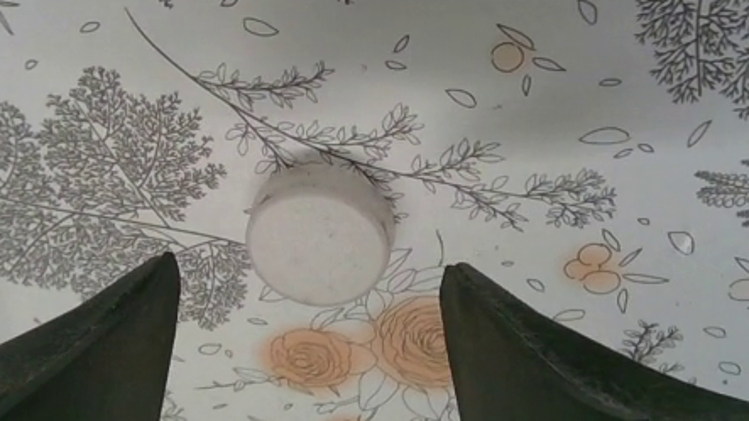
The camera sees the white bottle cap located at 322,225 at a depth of 17.1 cm.
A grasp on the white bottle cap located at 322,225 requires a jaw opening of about 3.7 cm.
